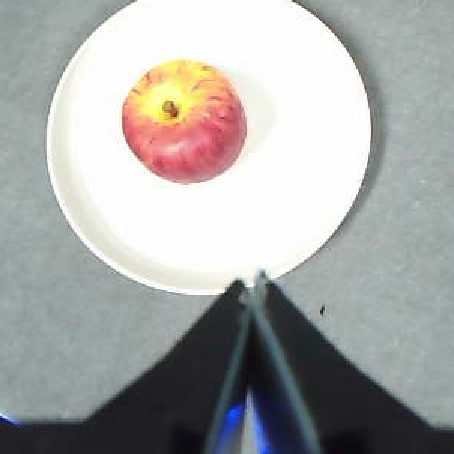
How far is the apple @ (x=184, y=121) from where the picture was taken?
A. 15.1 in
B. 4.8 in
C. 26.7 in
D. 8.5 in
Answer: A
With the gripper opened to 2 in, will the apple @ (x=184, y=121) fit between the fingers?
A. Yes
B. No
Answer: B
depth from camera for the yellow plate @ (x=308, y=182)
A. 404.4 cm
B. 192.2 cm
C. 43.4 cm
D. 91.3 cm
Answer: C
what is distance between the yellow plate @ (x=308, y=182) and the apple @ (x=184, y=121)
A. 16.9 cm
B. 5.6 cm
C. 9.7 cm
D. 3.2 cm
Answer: C
